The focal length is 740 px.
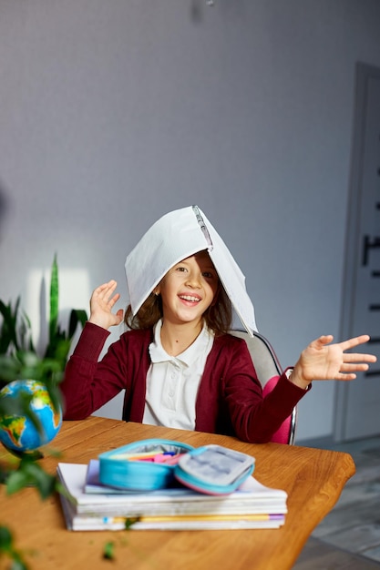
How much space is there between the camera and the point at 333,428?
4.59 metres

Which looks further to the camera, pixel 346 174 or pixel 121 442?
pixel 346 174

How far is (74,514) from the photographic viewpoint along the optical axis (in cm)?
104

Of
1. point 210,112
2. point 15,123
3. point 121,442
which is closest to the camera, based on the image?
point 121,442

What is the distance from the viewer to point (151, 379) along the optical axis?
192 cm

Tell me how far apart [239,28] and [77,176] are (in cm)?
127

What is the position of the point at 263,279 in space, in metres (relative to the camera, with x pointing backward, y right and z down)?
(-4.09, 0.41, -0.03)

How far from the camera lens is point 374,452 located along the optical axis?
447 cm

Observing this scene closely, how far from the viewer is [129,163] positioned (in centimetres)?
346

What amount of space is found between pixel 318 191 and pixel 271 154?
451mm

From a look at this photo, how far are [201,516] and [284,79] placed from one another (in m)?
3.42

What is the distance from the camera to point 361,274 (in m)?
4.59

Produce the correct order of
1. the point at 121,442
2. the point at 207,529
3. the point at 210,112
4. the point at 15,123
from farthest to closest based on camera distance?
the point at 210,112
the point at 15,123
the point at 121,442
the point at 207,529

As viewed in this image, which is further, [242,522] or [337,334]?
[337,334]

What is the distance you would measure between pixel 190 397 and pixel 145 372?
0.14 metres

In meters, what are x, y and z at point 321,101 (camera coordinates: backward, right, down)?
(-4.30, 0.77, -1.07)

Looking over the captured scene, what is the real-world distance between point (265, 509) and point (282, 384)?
1.55 ft

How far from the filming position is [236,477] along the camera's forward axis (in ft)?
3.45

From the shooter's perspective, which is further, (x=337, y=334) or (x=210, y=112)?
(x=337, y=334)

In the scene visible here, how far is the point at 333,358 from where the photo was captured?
4.82 ft

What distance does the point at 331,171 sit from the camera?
4.41m

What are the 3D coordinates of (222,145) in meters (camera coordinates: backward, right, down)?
(-3.82, 0.17, -0.73)

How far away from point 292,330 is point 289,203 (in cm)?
73
